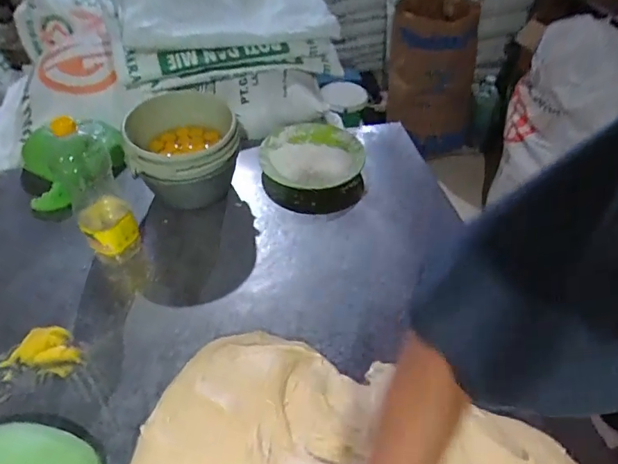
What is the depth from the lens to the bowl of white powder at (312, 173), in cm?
95.7
